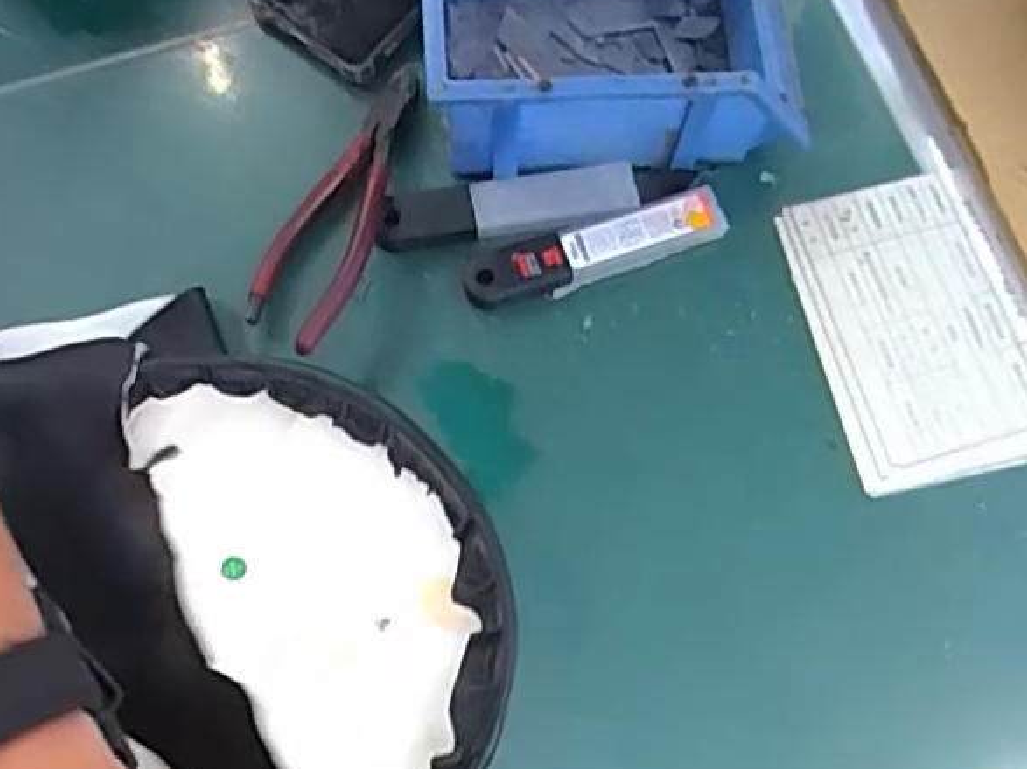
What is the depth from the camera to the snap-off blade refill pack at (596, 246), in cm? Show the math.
Edge pixels: (465, 290), (723, 210)
True size across the line of sight: about 12.8 cm
Size in pixels = sqrt((723 - 465)^2 + (290 - 210)^2) = 270 px
Focal length: about 990 px
Distance = focal length * true size / size in pixels = 990 * 12.8 / 270 = 46.9 cm
